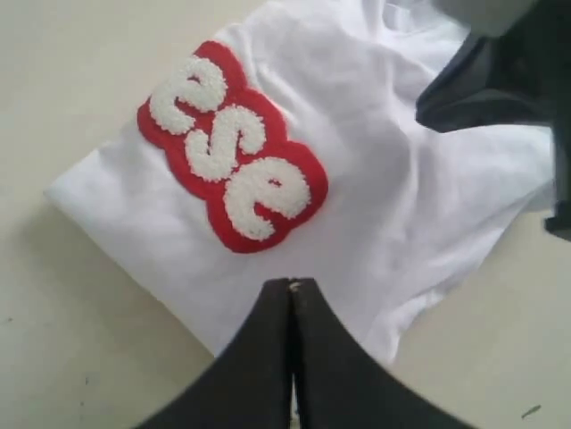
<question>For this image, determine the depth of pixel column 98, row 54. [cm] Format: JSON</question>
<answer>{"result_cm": 29.5}</answer>
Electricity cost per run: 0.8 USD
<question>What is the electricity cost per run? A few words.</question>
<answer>0.8 USD</answer>
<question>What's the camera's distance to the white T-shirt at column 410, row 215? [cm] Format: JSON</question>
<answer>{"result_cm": 23.1}</answer>
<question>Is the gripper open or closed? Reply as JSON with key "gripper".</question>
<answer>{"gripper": "open"}</answer>
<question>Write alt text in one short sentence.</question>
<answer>A dark gripper reaches over white fabric with a fuzzy red-and-white letter patch on a pale surface.</answer>
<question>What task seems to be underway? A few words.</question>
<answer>Handling or folding a white garment</answer>
